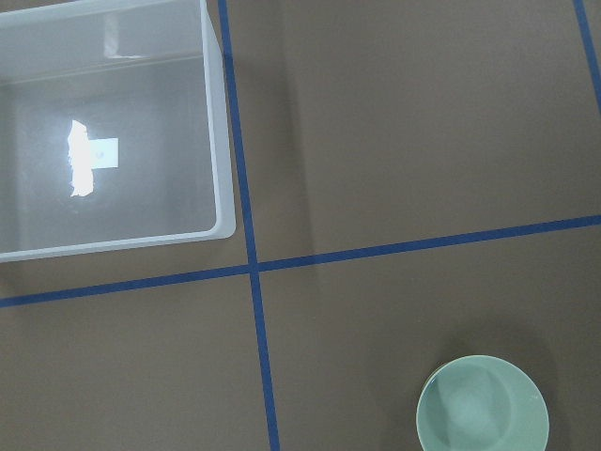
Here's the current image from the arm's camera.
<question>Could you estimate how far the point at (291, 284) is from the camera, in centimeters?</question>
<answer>47.1 centimeters</answer>
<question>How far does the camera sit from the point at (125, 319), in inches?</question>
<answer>18.9 inches</answer>
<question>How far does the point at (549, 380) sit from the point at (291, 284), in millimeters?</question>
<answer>280 millimeters</answer>
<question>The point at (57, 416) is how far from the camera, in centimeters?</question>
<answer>47.2 centimeters</answer>
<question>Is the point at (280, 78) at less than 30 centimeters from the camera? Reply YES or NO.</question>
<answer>NO</answer>
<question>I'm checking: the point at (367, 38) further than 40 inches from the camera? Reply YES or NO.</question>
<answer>NO</answer>
